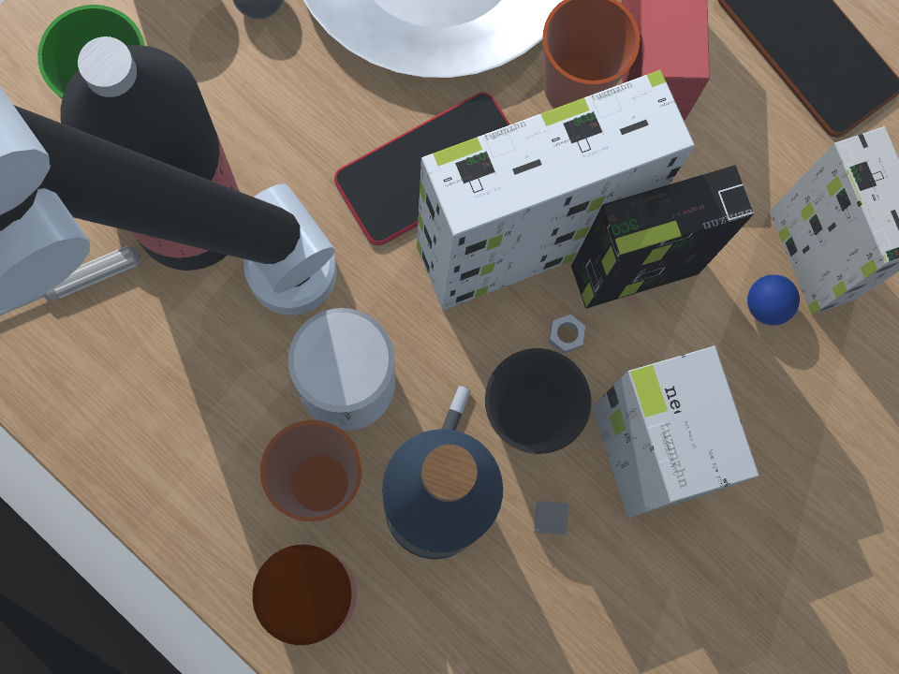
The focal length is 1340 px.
With the box @ (542, 185) as zero, what's the depth of the cup @ (311, 470)? Give it in inches. 6.9
Is the surface at (877, 76) less than 70 in from the camera? True or false? true
How far apart, point to point, are the box @ (542, 185) and the surface at (716, 435)? Give it in inches. 7.8
At what distance from the camera does the surface at (716, 435) appear? Give it in inches. 34.3
Estimate how far from the lens the surface at (127, 103) is. Give it in inches. 30.7
